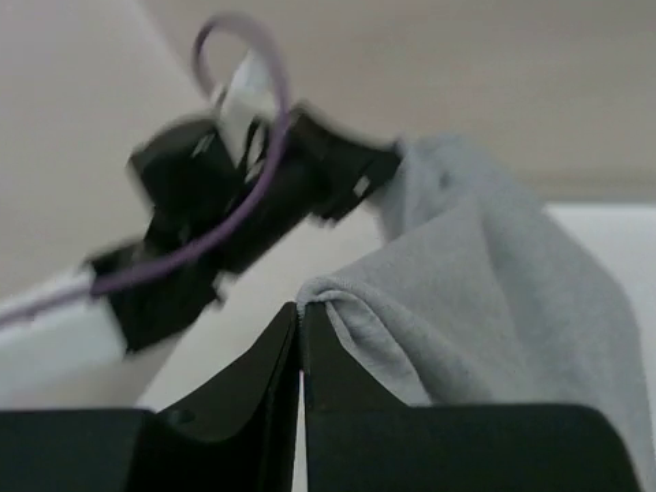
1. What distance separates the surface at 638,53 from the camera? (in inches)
21.7 in.
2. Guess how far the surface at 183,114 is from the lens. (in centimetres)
94.8 cm.
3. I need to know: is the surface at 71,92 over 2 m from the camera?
No.
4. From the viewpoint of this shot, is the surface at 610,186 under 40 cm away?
No.
